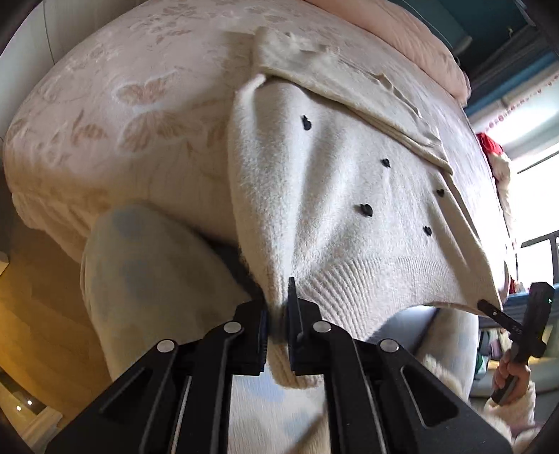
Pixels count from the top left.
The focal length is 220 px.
Tell me the distance from the viewpoint to the spot at x=413, y=212. (in cm)
27.5 cm
I'd like the distance from the camera to the spot at x=350, y=251. (in cm)
17.3 cm
Identify the one closer to the camera: the spot at x=372, y=321 or the spot at x=292, y=78.
The spot at x=372, y=321
Which has the larger distance to the camera, the spot at x=378, y=138 or the spot at x=107, y=115?
The spot at x=378, y=138
Can you measure the spot at x=372, y=321 to the spot at x=413, y=212 in cm?
19.4 cm
If I'm looking through this camera, how far away is the spot at x=255, y=170 in cm?
14.2 cm
How far is the spot at x=292, y=78 away from the spot at x=107, y=115 in cm?
23.5 cm
